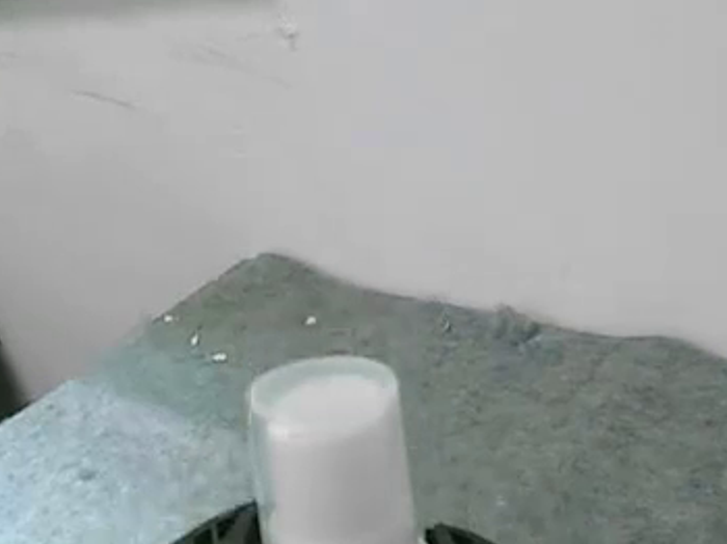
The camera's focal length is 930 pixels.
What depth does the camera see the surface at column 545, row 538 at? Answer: 42.5 cm.
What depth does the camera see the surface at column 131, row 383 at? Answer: 64.7 cm.
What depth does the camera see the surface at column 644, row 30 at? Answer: 47.3 cm.
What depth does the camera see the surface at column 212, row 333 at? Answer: 67.5 cm.
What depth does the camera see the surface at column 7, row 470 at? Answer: 59.2 cm.
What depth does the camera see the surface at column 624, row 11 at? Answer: 47.6 cm.
